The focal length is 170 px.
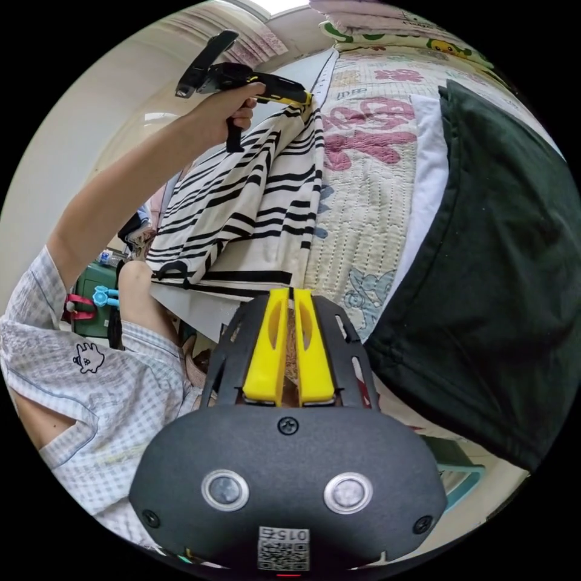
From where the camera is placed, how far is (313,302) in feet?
0.347

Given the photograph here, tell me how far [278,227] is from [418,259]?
0.163 meters

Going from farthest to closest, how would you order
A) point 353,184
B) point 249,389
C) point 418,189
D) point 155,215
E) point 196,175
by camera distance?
point 155,215 > point 196,175 > point 353,184 > point 418,189 > point 249,389

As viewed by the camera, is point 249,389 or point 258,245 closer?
point 249,389

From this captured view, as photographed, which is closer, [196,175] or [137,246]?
[196,175]

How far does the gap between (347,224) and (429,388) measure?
176 millimetres

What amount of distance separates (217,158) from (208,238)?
0.269 meters

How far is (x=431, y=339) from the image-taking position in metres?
0.093

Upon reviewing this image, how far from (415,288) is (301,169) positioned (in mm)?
229

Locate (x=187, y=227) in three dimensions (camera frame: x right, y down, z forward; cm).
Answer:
(-23.6, -16.0, 34.5)

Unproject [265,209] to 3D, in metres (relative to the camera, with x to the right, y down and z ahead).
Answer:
(-0.032, -0.125, 0.227)

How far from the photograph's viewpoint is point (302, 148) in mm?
223

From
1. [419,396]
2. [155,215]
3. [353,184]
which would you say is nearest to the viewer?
[419,396]

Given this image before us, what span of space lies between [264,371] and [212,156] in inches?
21.78

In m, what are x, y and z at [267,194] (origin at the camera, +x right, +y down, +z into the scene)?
(-0.031, -0.153, 0.232)

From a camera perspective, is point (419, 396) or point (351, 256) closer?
point (419, 396)

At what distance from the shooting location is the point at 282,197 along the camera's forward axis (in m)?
0.220

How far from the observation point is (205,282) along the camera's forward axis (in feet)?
0.867

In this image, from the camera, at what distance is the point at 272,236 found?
21.1cm

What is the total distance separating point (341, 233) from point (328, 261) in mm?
36

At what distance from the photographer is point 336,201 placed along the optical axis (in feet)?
0.631

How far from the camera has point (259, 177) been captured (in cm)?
22.0

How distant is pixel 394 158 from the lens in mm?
152
